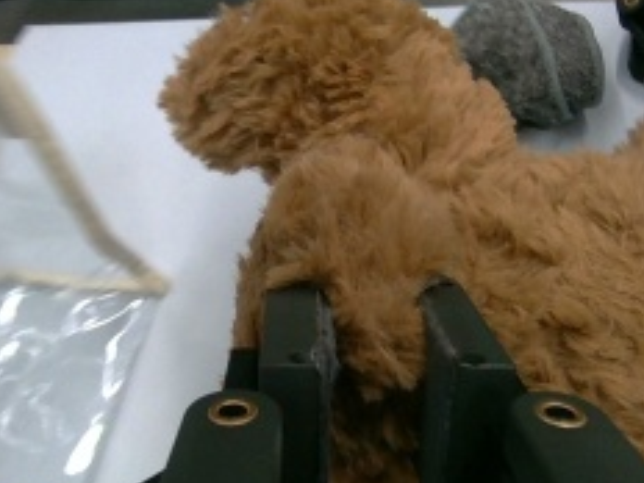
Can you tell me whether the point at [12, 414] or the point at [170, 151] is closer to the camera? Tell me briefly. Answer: I'd say the point at [12, 414].
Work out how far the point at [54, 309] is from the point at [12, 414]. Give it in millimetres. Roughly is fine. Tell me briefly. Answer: Around 65 mm.
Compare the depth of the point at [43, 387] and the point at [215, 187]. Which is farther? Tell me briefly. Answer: The point at [215, 187], by depth.
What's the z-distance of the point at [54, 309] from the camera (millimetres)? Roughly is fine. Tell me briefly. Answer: 348 mm or so.
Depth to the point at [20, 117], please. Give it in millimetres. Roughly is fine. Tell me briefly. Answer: The camera is 219 mm from the point at [20, 117].
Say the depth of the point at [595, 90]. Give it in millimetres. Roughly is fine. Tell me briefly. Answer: Close to 374 mm.
